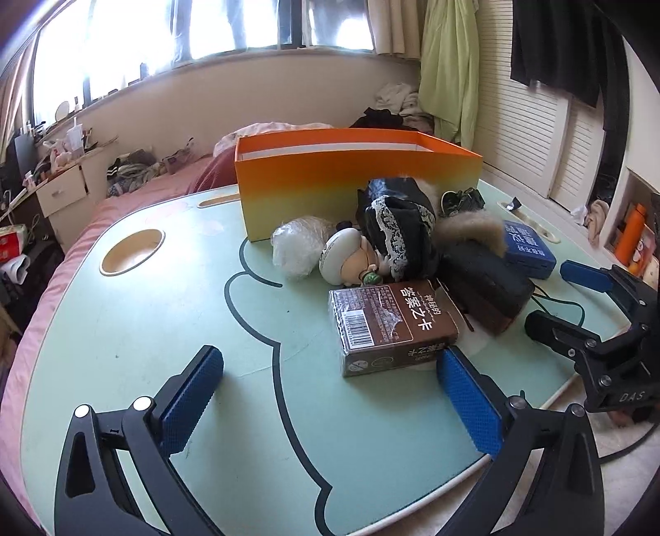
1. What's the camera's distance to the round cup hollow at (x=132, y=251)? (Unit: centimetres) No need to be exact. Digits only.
21
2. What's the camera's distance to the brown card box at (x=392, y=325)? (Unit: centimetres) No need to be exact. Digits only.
11
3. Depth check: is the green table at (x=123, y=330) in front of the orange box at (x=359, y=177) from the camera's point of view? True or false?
True.
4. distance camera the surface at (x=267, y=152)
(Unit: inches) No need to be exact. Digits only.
10
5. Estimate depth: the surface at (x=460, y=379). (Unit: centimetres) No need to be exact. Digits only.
9
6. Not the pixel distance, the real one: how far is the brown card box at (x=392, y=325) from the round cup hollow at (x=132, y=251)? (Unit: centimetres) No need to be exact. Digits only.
25
